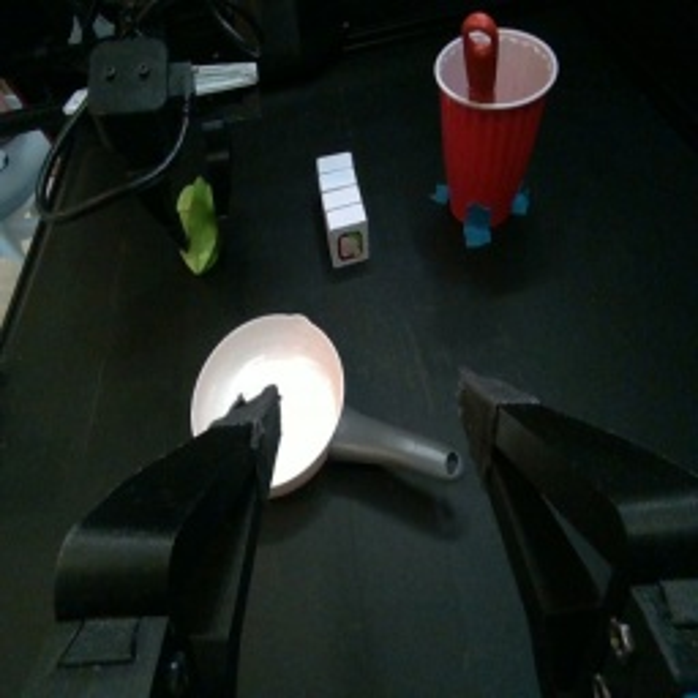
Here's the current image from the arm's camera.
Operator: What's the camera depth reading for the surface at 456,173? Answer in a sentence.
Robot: I'd estimate 0.413 m.
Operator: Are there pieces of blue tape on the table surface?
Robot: Yes, there are.
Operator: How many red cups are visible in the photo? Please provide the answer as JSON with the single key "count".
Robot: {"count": 1}
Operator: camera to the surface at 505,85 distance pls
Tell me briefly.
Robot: Roughly 0.406 m from the viewpoint.
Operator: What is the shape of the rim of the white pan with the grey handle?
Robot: The rim of the pan is round.
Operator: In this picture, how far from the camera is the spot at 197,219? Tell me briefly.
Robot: Looks like 0.417 m.
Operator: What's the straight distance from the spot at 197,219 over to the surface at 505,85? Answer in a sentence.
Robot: I get 0.312 m.
